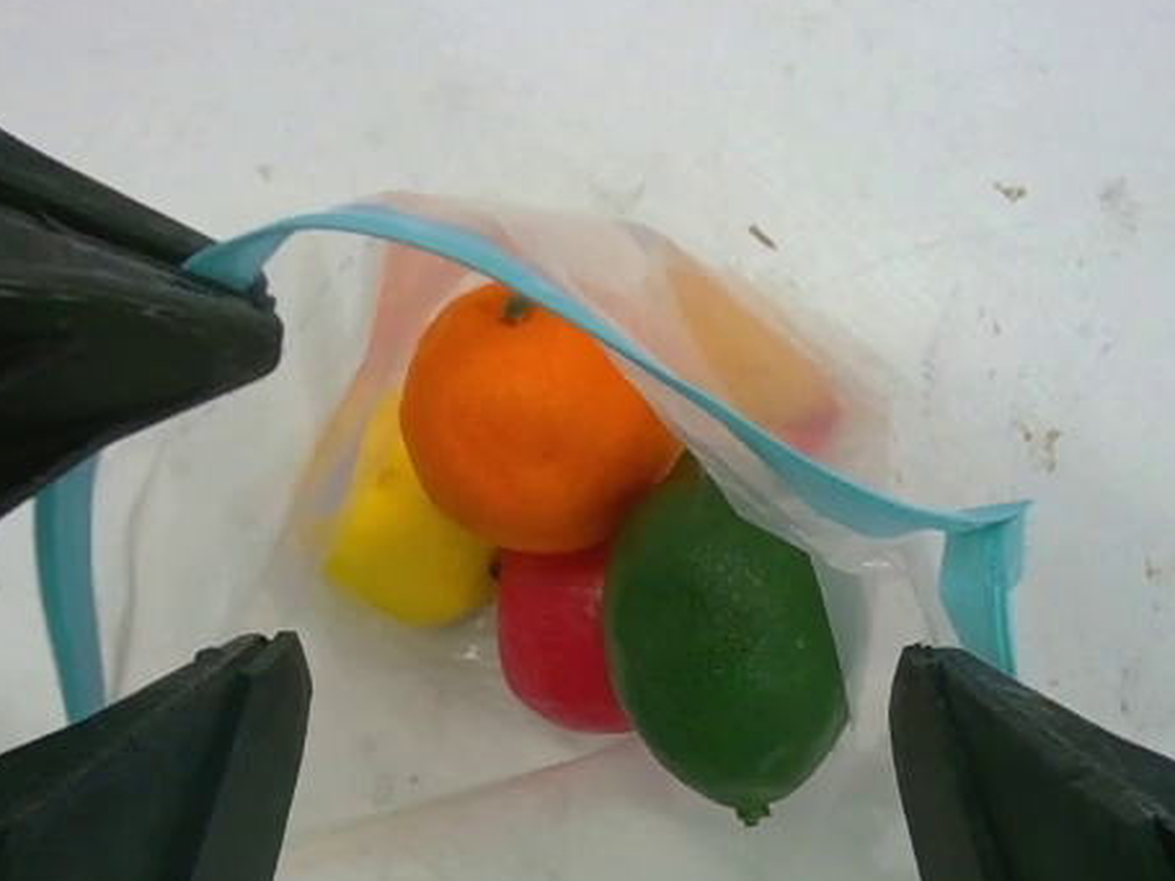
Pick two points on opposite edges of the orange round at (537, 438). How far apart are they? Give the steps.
Real span ≈ 6.6 cm
Edges: (415, 352), (628, 502)
Span in pixels = √((628 − 415)² + (502 − 352)²) = 261 px
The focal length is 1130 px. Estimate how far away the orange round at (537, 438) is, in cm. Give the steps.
Distance from the camera = focal length × real span ÷ span in pixels = 1130 × 6.6 ÷ 261 = 28.6 cm
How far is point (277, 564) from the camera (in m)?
0.402
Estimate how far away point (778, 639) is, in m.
0.258
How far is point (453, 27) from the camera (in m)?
0.442
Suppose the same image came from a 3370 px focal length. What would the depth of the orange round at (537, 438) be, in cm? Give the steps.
Distance from the camera = focal length × real span ÷ span in pixels = 3370 × 6.6 ÷ 261 = 85.2 cm
